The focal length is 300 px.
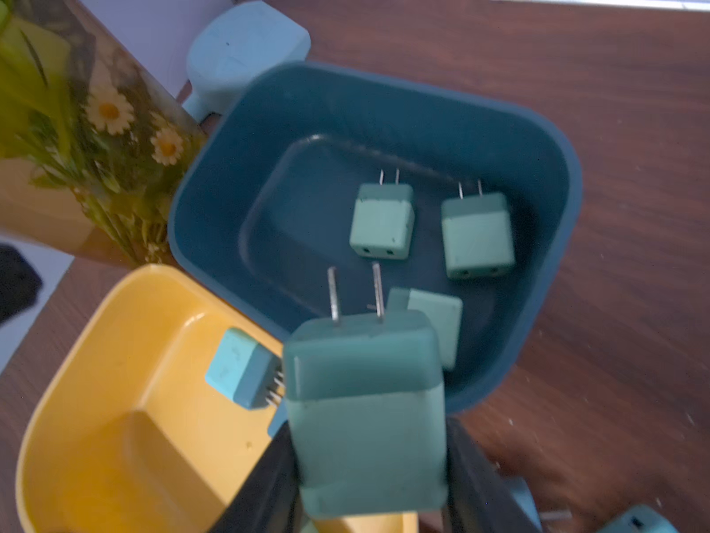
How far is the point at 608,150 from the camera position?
219mm

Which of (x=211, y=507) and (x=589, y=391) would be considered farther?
(x=211, y=507)

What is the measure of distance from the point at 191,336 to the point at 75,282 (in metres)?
0.19

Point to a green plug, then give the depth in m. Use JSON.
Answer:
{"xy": [365, 406], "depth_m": 0.078}

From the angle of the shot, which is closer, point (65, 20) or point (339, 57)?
point (65, 20)

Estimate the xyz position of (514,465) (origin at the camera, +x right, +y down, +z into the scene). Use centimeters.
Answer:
(9.3, 10.8, 17.2)

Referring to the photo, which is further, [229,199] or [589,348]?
[229,199]

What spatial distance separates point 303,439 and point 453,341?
12.8cm

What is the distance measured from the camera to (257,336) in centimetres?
18.3

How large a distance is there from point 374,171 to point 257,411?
20.7 centimetres

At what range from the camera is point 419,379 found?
0.08m

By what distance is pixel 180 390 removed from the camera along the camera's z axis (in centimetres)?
24.9

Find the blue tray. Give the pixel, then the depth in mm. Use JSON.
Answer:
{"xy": [556, 193], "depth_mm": 168}

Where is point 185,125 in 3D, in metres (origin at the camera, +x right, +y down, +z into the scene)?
(-0.147, -0.114, 0.261)

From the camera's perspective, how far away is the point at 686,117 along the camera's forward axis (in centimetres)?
21.0

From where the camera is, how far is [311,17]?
1.273 ft

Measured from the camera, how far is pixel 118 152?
0.21 metres

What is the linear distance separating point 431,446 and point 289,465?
0.04m

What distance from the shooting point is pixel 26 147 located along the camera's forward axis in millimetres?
176
